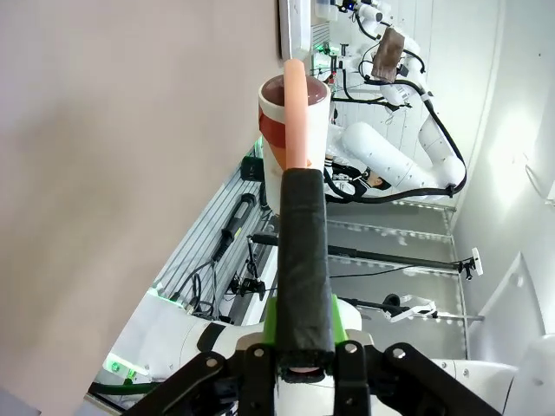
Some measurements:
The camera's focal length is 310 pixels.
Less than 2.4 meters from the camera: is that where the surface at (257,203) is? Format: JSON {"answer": true}
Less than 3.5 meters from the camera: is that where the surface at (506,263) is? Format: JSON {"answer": true}
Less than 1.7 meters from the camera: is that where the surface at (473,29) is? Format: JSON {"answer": false}
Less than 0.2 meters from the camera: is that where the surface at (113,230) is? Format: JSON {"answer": false}
